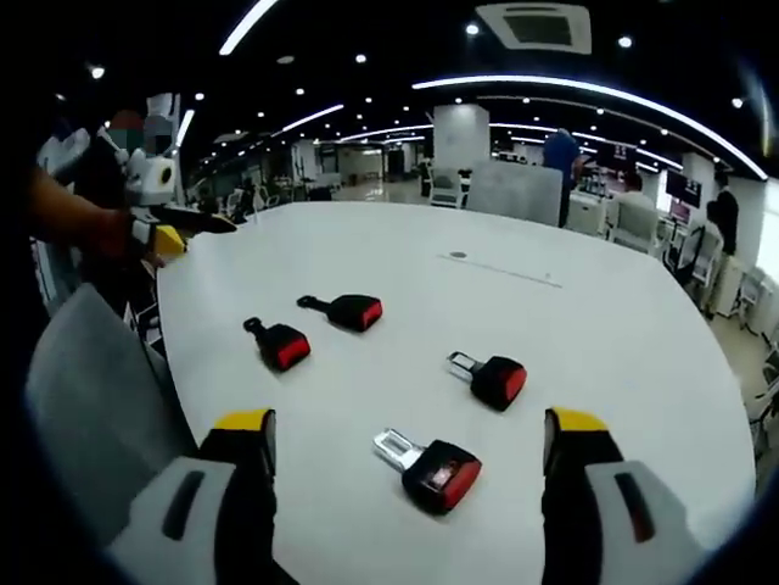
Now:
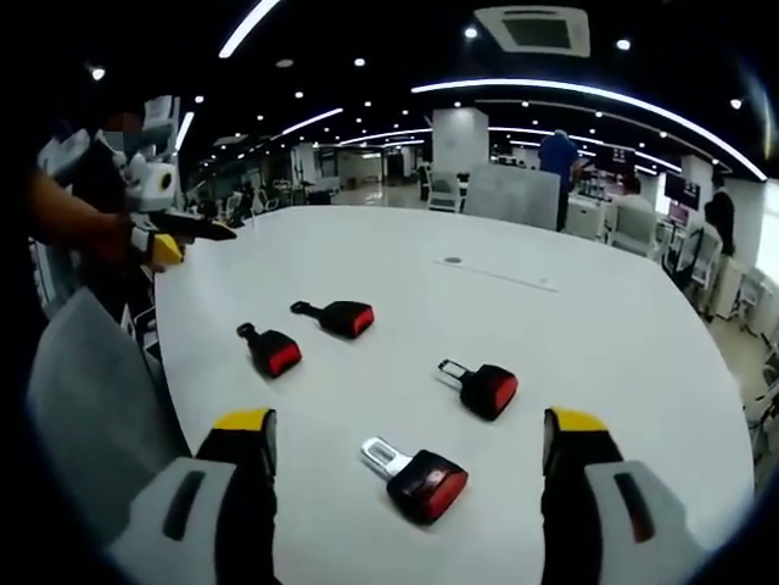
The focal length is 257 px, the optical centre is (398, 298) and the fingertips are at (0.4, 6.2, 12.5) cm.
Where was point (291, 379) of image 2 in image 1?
[300, 373]
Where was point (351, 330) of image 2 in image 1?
[359, 324]
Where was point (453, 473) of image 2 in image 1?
[467, 462]
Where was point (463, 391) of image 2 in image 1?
[473, 383]
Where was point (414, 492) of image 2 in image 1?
[430, 482]
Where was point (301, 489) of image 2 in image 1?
[312, 483]
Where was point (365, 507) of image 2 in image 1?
[378, 499]
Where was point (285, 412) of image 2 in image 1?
[286, 411]
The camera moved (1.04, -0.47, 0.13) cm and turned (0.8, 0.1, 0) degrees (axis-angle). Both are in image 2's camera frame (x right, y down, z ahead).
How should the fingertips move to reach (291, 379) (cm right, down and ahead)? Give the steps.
Same point in image 1: (300, 373)
Lens distortion: small
With the camera's turn undone = (300, 373) rotated by (-0.8, -0.1, 0) degrees = (299, 377)
Disparity in x = 299 - 291 = 8 px, too small to triangulate
Depth by eye ~ 27.2 cm
Right of the camera ~ -12.6 cm
Down from the camera ~ 9.6 cm
From the fingertips = (right, down, depth) - fingertips = (-12.6, 9.6, 27.2) - (0.4, 6.2, 12.5) = (-13.0, 3.4, 14.7) cm
Between the fingers? no
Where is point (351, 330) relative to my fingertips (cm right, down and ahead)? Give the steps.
Same point in image 1: (359, 324)
Lens distortion: small
With the camera's turn undone = (359, 324) rotated by (-0.8, -0.1, 0) degrees = (358, 328)
Disparity in x = 358 - 351 = 7 px, too small to triangulate
Depth by eye ~ 33.5 cm
Right of the camera ~ -6.3 cm
Down from the camera ~ 4.3 cm
From the fingertips = (right, down, depth) - fingertips = (-6.3, 4.3, 33.5) - (0.4, 6.2, 12.5) = (-6.7, -1.9, 21.0) cm
Between the fingers? no
